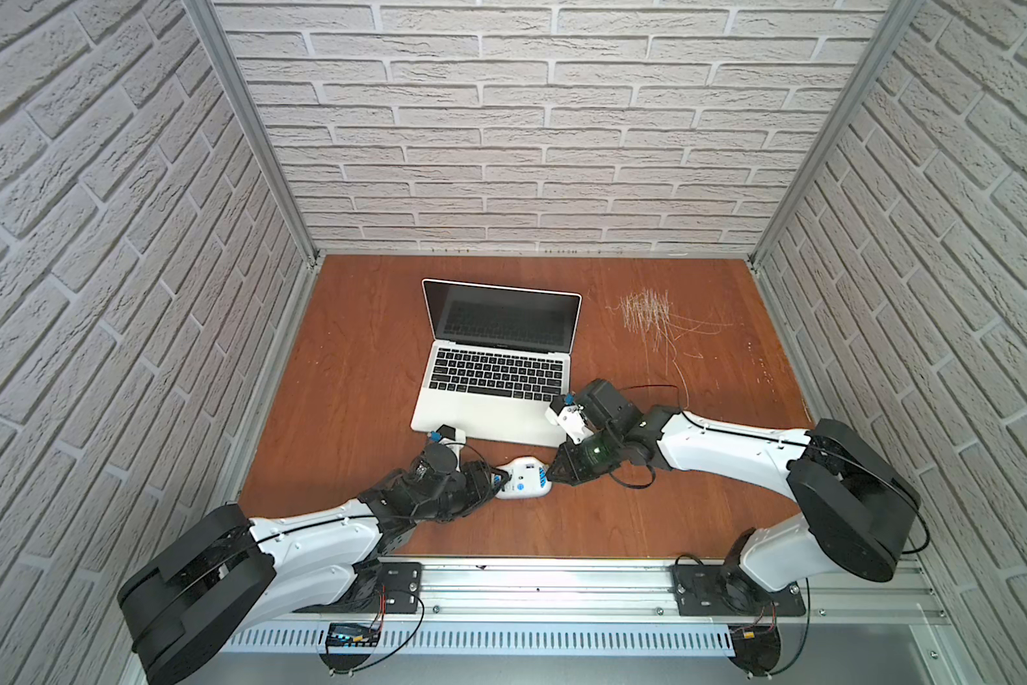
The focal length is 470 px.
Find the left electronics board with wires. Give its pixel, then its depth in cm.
(338, 635), 73.7 cm
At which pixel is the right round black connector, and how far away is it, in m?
(757, 648), 0.712 m
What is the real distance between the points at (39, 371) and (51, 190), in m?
0.210
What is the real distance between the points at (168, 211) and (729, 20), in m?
0.999
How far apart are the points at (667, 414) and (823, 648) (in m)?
0.466
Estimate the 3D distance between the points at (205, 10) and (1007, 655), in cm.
156.0
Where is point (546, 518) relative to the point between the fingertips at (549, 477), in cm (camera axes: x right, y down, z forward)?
-0.5, 6.9, -0.9
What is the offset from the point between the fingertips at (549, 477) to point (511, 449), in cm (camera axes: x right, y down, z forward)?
-6.7, -2.7, 6.8
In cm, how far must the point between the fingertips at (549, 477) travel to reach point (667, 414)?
28.6
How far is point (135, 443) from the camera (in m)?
0.690
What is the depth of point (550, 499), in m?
0.845
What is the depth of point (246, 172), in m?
0.980
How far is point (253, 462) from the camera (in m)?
0.898
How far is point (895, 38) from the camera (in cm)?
82.1
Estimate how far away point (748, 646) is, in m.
0.727
